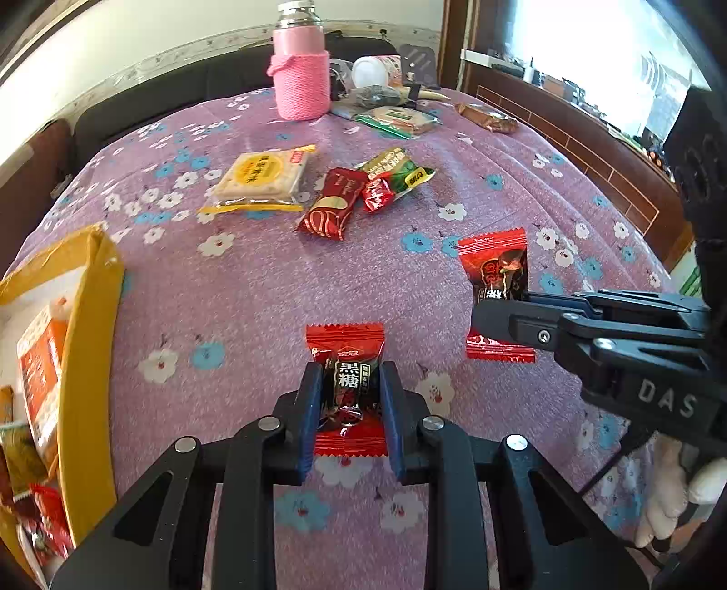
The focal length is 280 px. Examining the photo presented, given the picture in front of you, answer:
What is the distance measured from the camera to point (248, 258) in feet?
0.58

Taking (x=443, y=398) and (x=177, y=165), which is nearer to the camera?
(x=443, y=398)

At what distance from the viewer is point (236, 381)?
12.7cm

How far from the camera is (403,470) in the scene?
64 millimetres

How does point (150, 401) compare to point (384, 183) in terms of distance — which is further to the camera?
point (384, 183)

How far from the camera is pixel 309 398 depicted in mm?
91

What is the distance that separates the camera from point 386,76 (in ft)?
1.26

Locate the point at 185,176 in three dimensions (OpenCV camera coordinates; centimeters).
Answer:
(-16.8, -12.4, 23.1)

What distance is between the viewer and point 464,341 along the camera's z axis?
0.472ft

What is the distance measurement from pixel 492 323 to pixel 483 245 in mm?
41

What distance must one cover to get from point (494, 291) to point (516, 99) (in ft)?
3.88

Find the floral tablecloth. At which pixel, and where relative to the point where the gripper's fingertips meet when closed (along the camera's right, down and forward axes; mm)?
(255, 291), offset (-56, -39, 30)

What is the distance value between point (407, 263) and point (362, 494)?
0.14m

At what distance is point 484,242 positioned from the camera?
12.7 cm

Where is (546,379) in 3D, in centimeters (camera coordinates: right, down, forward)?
(11.4, 4.7, 12.8)

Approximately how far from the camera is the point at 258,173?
20.6 centimetres

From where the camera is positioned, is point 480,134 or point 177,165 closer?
point 177,165

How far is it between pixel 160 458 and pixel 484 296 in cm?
14.3
